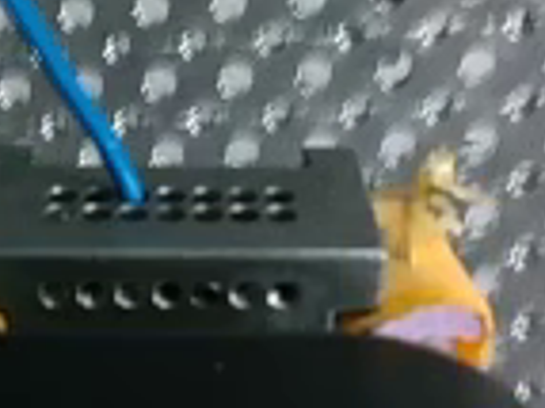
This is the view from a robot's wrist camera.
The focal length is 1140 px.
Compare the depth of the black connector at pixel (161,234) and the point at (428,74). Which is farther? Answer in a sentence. Of the two, the black connector at pixel (161,234) and the point at (428,74), the farther is the point at (428,74).
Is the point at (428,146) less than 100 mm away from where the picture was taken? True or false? False.
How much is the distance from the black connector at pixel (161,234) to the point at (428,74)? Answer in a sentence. From the black connector at pixel (161,234) to the point at (428,74) it is 183 mm.
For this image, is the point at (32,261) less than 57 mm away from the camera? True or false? False.
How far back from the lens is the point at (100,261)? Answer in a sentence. The point at (100,261) has a depth from the camera of 113 mm.
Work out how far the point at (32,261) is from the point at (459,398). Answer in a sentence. The real-world distance between the point at (32,261) and the point at (459,398) is approximately 48 mm.
